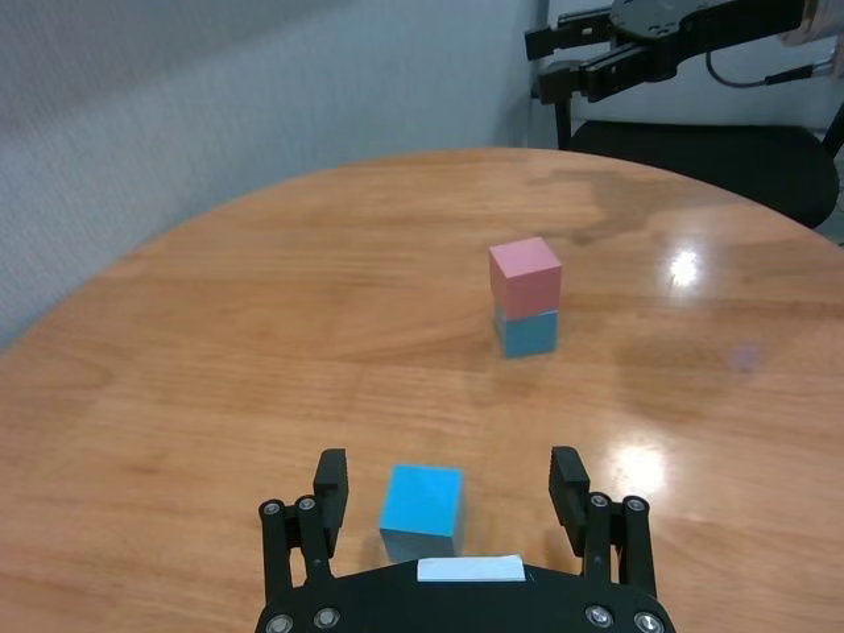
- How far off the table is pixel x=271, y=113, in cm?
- 4.0cm
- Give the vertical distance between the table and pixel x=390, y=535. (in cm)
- 2.4cm
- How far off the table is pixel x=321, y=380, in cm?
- 0.0cm
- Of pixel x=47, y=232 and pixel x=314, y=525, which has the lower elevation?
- Pixel x=47, y=232
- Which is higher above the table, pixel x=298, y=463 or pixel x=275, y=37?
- Pixel x=275, y=37
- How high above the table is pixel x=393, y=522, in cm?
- 3.0cm
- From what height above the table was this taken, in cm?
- 22.0cm
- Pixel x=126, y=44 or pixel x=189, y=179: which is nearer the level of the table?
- Pixel x=189, y=179
